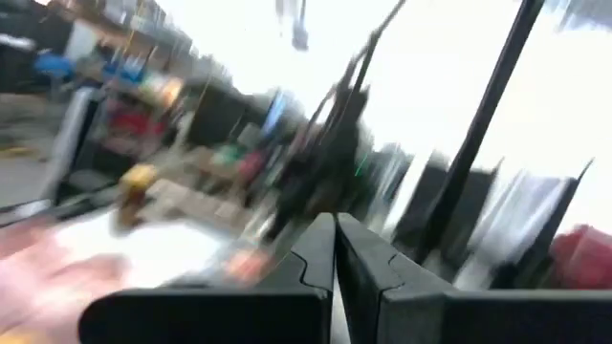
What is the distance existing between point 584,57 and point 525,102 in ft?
1.751

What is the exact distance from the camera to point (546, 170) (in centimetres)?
259.1

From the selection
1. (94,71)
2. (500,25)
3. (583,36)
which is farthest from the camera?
(94,71)

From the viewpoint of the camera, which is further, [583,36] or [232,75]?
[232,75]

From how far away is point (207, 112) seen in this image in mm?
4277

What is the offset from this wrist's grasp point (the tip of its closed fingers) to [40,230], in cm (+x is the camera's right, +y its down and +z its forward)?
(-35.8, 5.4, 28.9)

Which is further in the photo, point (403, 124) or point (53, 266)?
point (403, 124)

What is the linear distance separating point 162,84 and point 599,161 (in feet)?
16.026

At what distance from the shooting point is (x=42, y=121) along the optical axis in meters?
4.290

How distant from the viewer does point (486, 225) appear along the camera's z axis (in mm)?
2817

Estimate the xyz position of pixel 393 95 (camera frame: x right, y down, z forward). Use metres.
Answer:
(0.855, -0.799, 3.097)

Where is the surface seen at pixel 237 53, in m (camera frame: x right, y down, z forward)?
(-0.916, -1.570, 4.007)

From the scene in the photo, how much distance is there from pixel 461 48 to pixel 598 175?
154.8 centimetres

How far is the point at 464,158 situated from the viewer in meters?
0.761

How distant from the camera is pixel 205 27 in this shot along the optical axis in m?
4.083

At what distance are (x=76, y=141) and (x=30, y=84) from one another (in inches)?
113.33

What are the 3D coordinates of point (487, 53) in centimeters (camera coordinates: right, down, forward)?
(169.3, -115.2, 290.0)

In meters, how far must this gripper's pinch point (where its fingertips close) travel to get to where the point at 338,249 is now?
0.021

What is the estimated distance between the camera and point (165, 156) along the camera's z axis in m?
4.433

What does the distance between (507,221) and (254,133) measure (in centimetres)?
258.7

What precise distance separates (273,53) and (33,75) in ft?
10.564

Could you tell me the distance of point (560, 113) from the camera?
254.0 centimetres

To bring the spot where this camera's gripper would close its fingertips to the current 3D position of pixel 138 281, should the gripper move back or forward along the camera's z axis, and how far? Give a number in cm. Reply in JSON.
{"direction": "forward", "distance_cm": 34.4}

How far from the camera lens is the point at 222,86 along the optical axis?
4.193 m

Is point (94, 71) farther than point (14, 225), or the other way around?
point (94, 71)

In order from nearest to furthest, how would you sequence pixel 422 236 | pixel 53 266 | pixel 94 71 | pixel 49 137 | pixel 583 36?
pixel 53 266 < pixel 422 236 < pixel 583 36 < pixel 49 137 < pixel 94 71

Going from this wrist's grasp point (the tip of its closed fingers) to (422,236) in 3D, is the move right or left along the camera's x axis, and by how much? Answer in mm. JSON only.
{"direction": "right", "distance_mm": 279}
